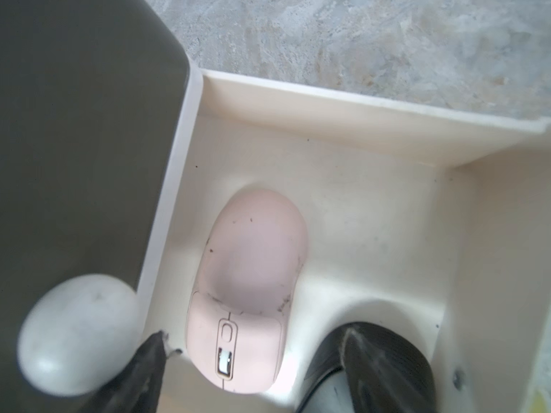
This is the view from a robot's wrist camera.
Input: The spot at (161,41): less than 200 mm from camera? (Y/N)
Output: Y.
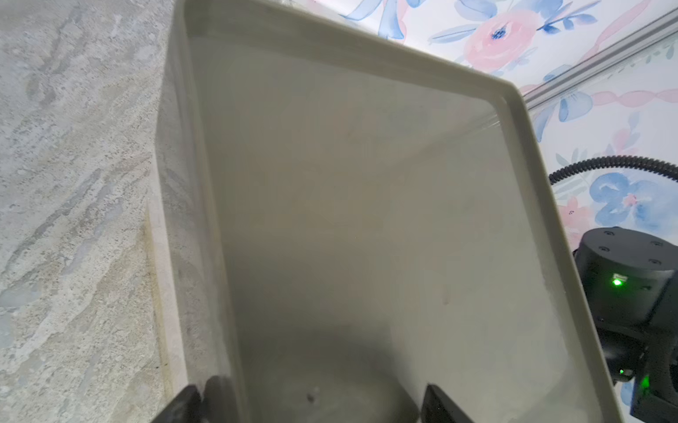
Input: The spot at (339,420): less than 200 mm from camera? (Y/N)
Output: Y.
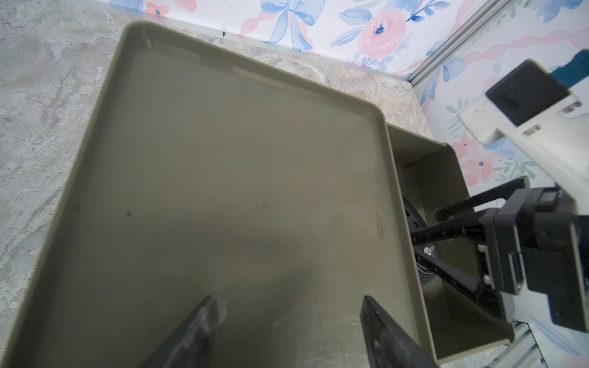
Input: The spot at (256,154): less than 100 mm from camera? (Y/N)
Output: N.
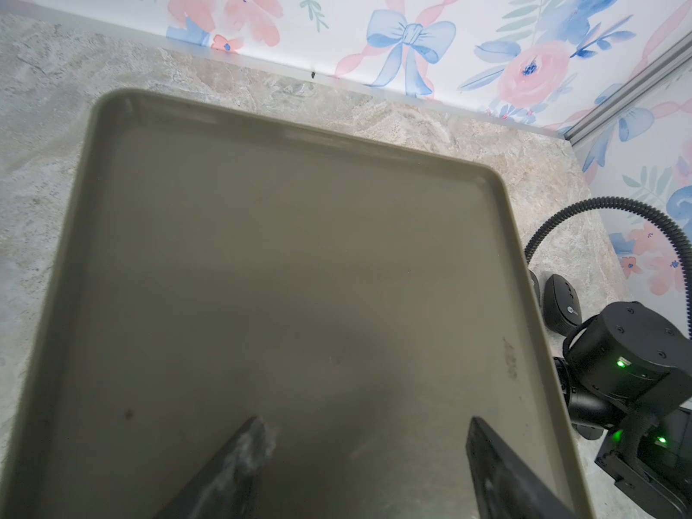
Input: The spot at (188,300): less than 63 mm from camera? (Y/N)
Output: N.
